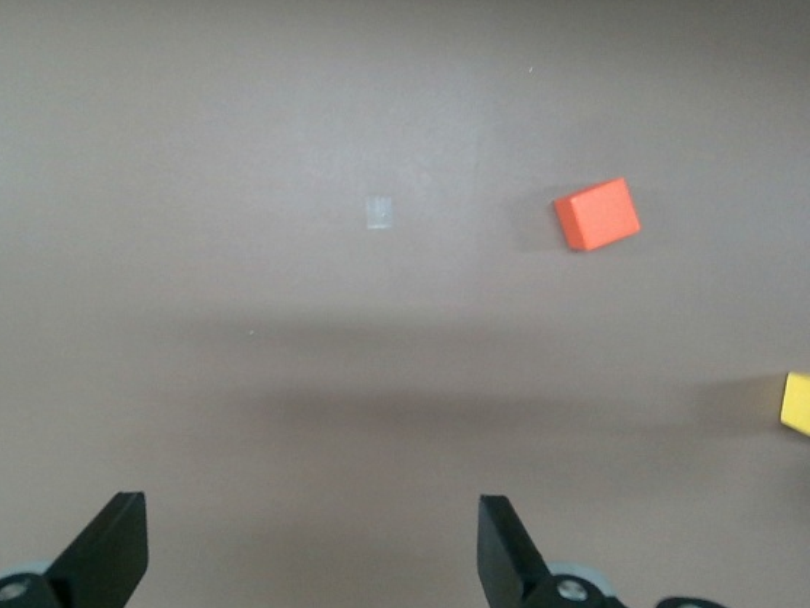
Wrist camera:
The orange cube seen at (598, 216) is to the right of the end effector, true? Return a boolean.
True

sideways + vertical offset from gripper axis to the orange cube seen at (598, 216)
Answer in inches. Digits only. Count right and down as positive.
(8.9, -4.0)

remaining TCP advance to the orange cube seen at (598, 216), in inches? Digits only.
13.1

